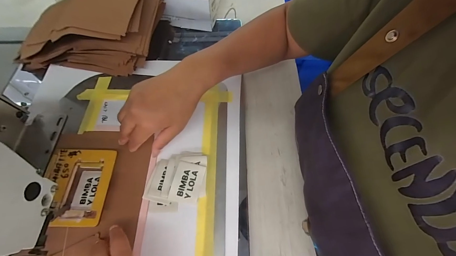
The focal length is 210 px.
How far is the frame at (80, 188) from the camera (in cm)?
29.2
